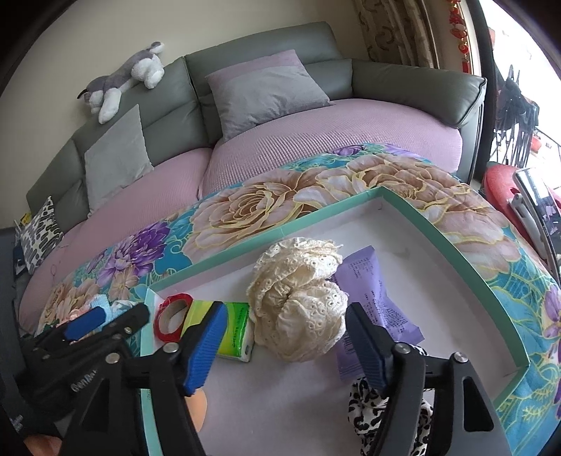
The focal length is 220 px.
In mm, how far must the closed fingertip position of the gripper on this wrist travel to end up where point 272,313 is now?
36

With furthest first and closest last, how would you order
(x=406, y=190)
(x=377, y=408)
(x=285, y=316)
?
(x=406, y=190) → (x=285, y=316) → (x=377, y=408)

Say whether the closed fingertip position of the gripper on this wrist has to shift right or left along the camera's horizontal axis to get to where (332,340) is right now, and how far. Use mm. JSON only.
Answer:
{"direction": "right", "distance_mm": 29}

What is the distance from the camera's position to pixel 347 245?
8.25 inches

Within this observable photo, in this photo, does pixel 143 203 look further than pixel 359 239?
Yes

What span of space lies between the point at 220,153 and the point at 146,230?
33.2 cm

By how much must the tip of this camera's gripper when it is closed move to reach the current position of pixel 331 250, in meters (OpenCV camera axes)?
(0.035, -0.034, 0.032)

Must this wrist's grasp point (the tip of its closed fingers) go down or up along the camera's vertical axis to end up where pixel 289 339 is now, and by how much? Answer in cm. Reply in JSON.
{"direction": "down", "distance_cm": 2.2}

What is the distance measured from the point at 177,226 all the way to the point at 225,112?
0.537 m

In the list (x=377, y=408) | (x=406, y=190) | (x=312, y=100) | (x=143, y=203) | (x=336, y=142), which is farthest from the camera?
(x=312, y=100)

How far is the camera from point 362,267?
17.0 cm

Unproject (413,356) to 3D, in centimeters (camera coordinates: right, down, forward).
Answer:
(4.9, 4.1, 6.4)

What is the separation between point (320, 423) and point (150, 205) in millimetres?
563

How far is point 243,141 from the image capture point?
0.563m

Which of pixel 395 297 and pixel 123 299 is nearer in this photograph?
pixel 395 297

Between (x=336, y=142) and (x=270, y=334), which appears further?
(x=336, y=142)

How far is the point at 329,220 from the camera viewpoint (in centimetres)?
22.2

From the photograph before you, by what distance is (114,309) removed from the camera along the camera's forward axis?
0.664 feet

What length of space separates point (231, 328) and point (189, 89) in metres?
1.099

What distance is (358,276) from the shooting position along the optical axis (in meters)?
0.163

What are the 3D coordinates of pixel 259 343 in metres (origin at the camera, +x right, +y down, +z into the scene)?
(-0.020, 0.077, 0.161)

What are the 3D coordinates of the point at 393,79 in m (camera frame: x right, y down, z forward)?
(0.444, -0.683, 0.589)

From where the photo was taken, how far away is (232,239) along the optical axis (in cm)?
27.4

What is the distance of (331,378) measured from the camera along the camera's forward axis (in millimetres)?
134

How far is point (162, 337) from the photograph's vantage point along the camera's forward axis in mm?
178

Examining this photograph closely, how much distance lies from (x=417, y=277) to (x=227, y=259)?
0.186 metres

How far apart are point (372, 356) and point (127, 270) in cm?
37.8
